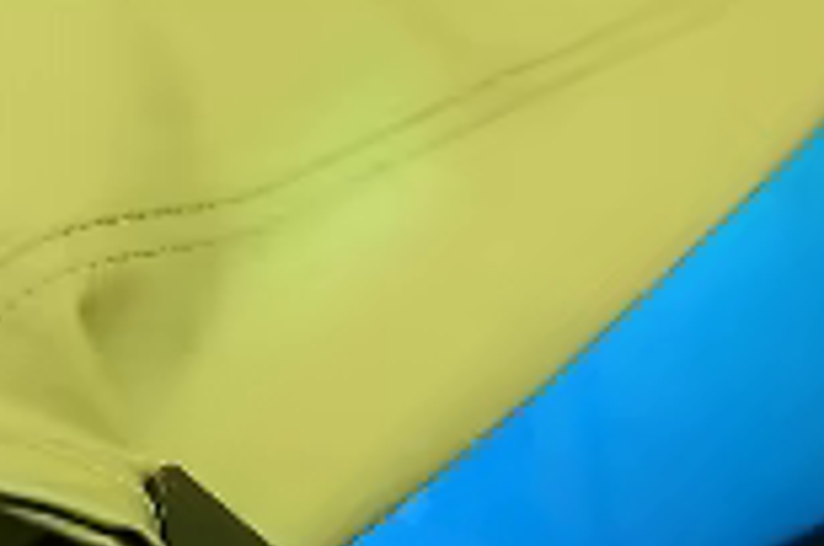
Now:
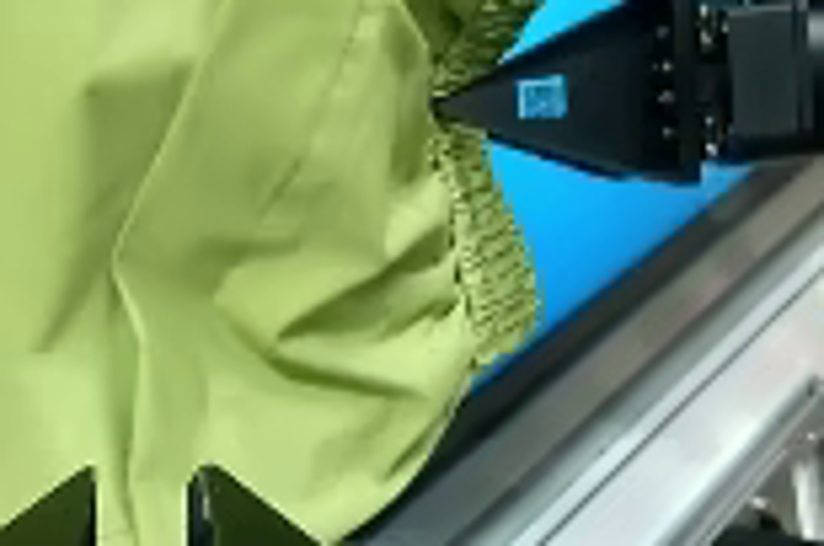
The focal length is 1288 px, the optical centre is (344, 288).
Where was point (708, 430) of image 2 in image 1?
out of view
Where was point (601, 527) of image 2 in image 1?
out of view
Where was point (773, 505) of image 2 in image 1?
out of view
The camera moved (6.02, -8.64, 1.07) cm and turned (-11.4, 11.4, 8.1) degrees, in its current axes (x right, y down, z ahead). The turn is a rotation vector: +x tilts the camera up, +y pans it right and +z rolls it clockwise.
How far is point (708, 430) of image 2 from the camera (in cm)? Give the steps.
Match in image 1: out of view, so can't triangulate
Depth by eye ≈ 51.2 cm
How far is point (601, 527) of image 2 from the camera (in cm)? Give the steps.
Match in image 1: out of view, so can't triangulate
Depth by eye ≈ 46.7 cm
